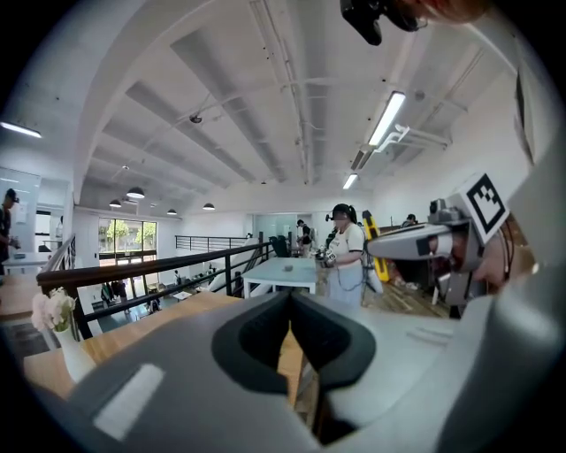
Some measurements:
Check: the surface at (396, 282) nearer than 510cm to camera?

Yes

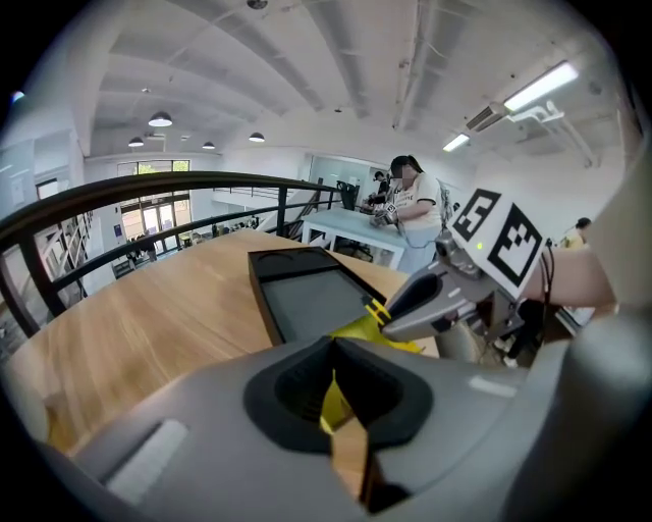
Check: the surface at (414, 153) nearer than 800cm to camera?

Yes

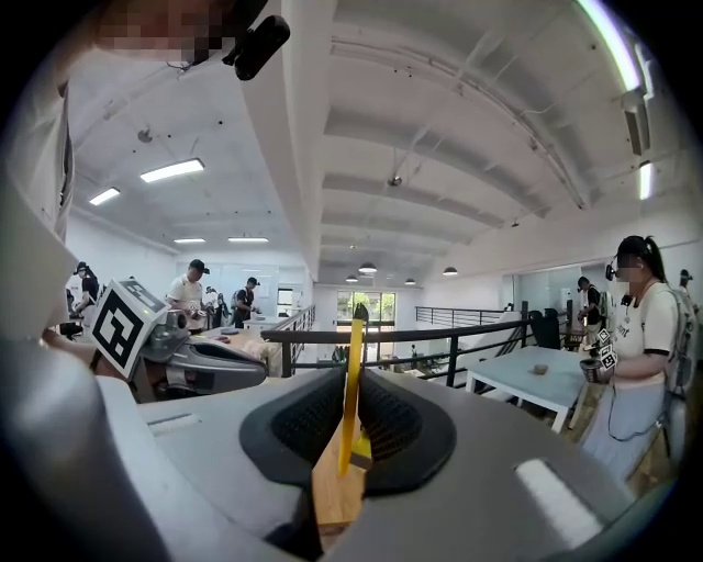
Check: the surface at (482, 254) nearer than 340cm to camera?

No

